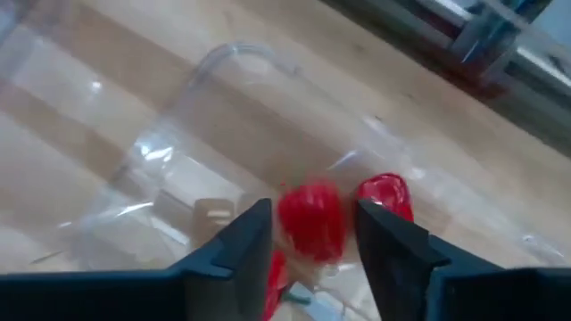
1. Along the approach vector, what's the offset from the TCP to the tomato located at 312,218? (in centimetres) Just the number.
2.2
